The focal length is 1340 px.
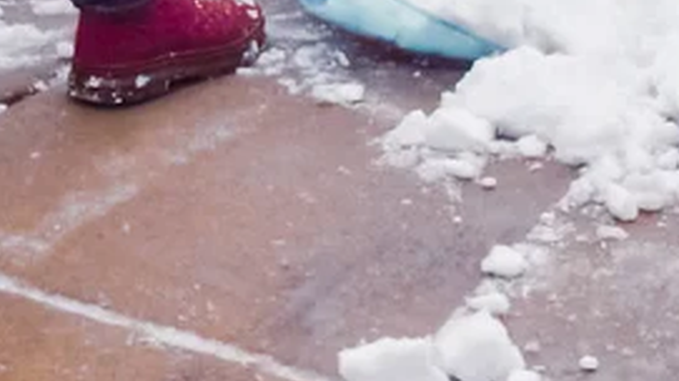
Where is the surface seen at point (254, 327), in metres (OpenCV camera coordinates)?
(-0.11, 0.18, 1.81)

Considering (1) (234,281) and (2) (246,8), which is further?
(2) (246,8)

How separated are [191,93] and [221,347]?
807 millimetres

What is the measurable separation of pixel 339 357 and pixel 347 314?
15cm

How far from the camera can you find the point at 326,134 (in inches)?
91.1

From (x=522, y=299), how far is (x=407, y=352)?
0.94 ft

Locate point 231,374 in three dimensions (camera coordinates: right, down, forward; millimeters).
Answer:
(-134, 231, 1711)

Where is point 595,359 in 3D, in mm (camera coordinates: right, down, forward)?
(329, 218, 1710)

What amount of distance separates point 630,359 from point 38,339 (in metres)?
0.77

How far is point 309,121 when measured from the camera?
92.9 inches

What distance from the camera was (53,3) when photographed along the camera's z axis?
2.86m

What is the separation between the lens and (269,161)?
2231 millimetres

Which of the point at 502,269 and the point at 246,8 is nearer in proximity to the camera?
the point at 502,269

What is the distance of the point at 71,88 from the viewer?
244 centimetres

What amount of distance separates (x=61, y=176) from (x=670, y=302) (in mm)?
989

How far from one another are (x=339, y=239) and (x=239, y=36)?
2.14ft

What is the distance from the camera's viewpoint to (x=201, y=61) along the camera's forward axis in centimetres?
248

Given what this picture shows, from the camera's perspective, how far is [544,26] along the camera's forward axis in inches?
95.8

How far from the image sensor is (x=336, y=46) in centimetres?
264

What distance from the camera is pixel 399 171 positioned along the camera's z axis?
2.18 metres
